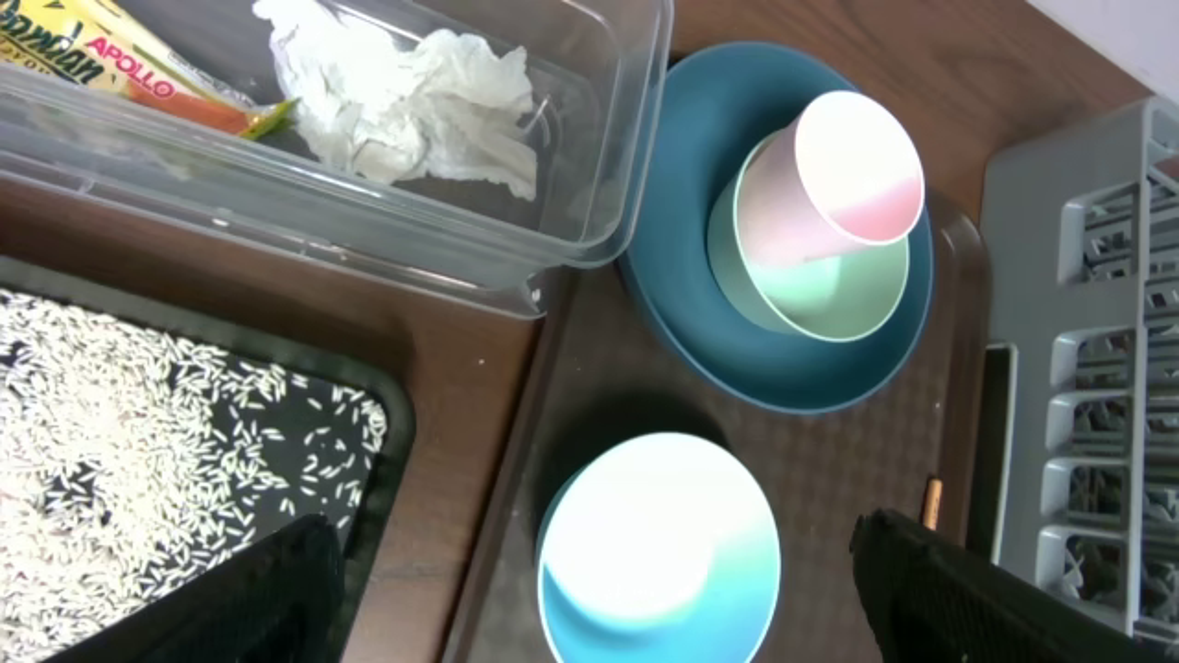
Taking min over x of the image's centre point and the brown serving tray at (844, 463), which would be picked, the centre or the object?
the centre
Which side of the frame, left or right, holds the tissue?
left
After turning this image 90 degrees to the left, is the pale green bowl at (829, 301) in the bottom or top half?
top
